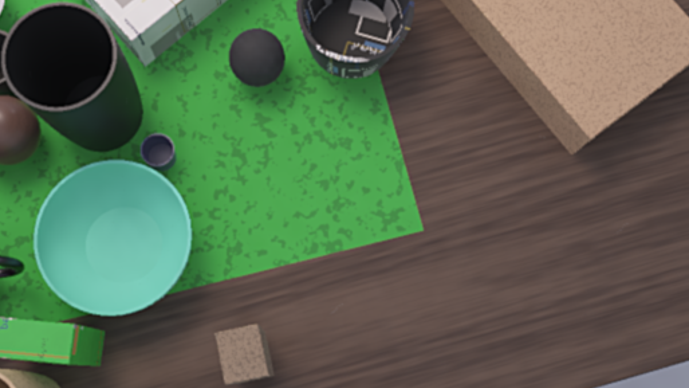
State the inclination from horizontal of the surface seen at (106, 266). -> 0°
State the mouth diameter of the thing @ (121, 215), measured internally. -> 5.5 in
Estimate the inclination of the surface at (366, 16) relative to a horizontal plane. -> 0°
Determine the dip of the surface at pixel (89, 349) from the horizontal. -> 90°
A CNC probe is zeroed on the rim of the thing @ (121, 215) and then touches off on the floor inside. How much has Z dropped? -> 1.7 in
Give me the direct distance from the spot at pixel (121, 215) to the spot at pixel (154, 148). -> 3.0 in
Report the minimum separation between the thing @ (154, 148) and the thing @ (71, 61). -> 0.7 in
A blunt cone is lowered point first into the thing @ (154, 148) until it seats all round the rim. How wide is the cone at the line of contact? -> 1.2 in
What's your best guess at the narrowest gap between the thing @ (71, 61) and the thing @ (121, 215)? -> 0.8 in
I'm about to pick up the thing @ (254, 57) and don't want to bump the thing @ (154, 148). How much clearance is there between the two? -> 3.5 in
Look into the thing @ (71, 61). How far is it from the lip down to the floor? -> 5.2 in
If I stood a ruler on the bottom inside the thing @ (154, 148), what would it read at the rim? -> 0.9 in
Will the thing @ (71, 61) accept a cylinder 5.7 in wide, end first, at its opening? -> nope
